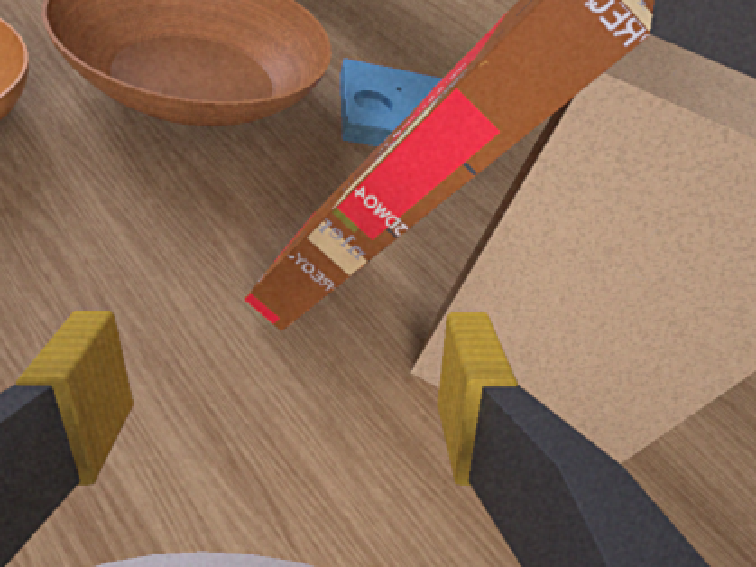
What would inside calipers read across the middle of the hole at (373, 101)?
approx. 2.7 cm
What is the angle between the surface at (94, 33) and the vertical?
approx. 48°
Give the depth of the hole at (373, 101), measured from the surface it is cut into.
approx. 0.6 cm
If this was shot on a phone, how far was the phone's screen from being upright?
approx. 46°
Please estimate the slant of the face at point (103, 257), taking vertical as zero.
approx. 90°
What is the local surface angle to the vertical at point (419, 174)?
approx. 0°
